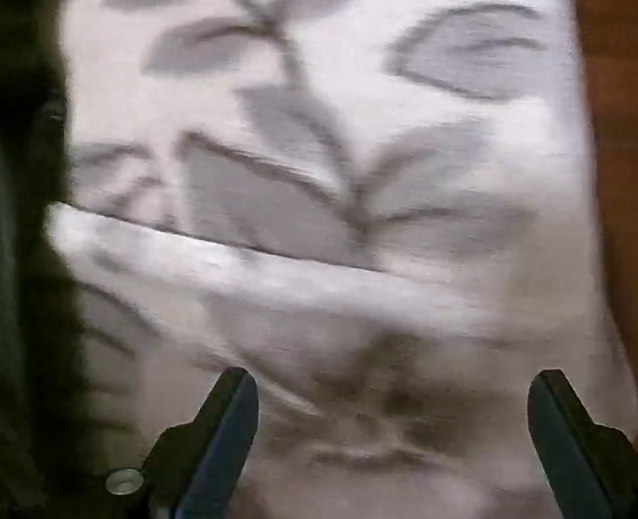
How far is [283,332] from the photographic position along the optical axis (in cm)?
17.0

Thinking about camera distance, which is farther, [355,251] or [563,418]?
[355,251]

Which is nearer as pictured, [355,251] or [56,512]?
[56,512]

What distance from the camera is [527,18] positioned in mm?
149

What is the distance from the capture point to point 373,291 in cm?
16.3

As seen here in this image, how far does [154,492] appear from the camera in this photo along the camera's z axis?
0.254ft

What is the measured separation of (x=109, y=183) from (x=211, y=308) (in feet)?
0.198

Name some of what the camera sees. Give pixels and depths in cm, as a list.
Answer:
- bare blanket (327, 25): 16.3 cm

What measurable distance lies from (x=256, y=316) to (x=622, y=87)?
0.478 ft

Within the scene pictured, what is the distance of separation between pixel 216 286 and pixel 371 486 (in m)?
0.086

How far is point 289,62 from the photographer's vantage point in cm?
16.8

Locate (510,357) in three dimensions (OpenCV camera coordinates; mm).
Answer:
(61, 32, 157)

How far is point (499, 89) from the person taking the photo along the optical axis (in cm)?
15.3

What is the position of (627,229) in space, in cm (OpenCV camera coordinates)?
(10.2, -1.0, 15.1)

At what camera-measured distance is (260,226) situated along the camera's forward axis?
0.559 feet

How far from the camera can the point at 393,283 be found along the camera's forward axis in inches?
6.40

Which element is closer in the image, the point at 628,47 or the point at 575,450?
the point at 575,450

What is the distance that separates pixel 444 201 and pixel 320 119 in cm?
4.8
